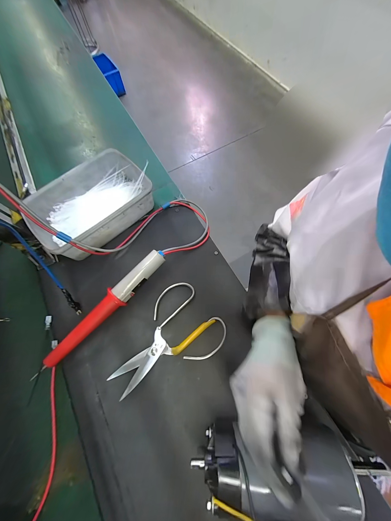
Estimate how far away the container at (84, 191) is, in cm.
38.7
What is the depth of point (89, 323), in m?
0.309
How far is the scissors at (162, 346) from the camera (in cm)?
31.5
